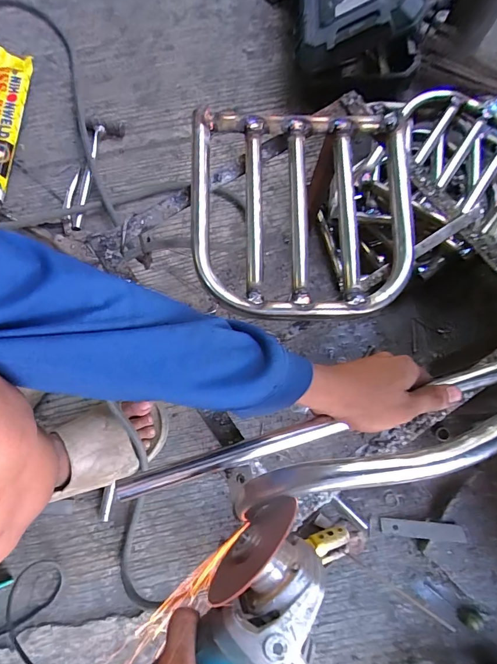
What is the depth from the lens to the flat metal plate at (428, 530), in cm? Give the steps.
Opposite edges: (379, 527), (465, 535)
True size parallel to the image plane ≈ 13.8 cm
Size in pixels = √((465 − 379)² + (535 − 527)²) = 86 px
Focal length ≈ 380 px
Distance = focal length × true size / size in pixels = 380 × 13.8 / 86 = 61.0 cm
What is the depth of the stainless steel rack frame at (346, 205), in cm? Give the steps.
Opposite edges: (191, 214), (413, 214)
True size parallel to the image plane ≈ 24.5 cm
Size in pixels = 413 − 191 = 222 px
Distance = focal length × true size / size in pixels = 380 × 24.5 / 222 = 41.9 cm
